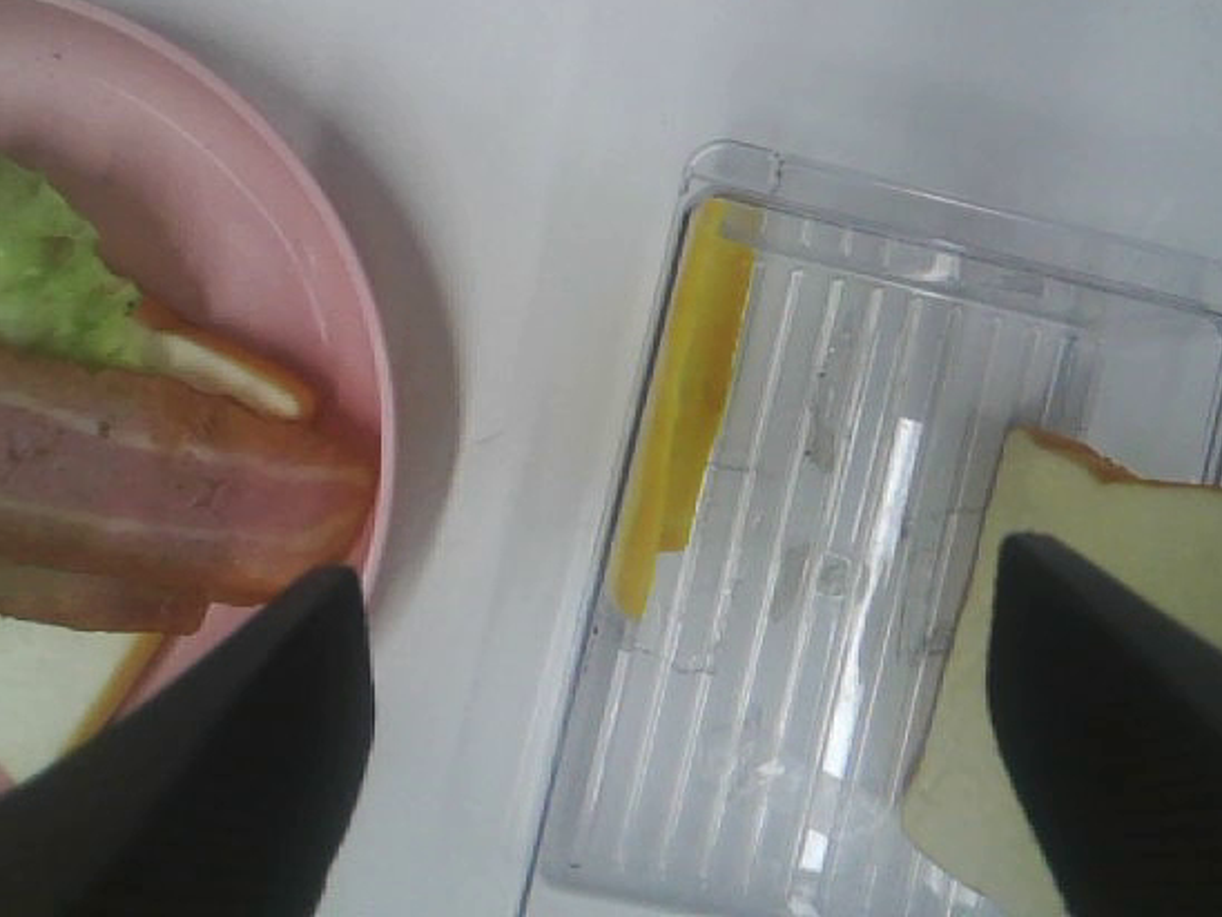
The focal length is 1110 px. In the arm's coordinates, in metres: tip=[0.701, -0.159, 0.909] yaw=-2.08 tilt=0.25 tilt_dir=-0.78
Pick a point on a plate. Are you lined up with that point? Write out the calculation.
Plate: pixel (206, 213)
Going straight down, the gripper lands at: (600, 376)
Gap right in the picture ≈ -0.094 m
Gap up in the picture ≈ 0.041 m
Picture right, in the arm's axes = (cos(yaw), sin(yaw)) = (cos(-2.08), sin(-2.08)) = (-0.487, -0.873)
Picture up, in the arm's axes = (-sin(yaw), cos(yaw)) = (0.873, -0.487)
Move = gap right * picture right + gap up * picture up = -0.094 * (-0.487, -0.873) + 0.041 * (0.873, -0.487) = (0.082, 0.062) m
Goal = tip + move = (0.701, -0.159) + (0.082, 0.062) = (0.783, -0.097) m
Distance to move = sqrt(0.082^2 + 0.062^2) = 0.103 m
Lined up (within 0.02 m)? 0.103 >= 0.02, so no
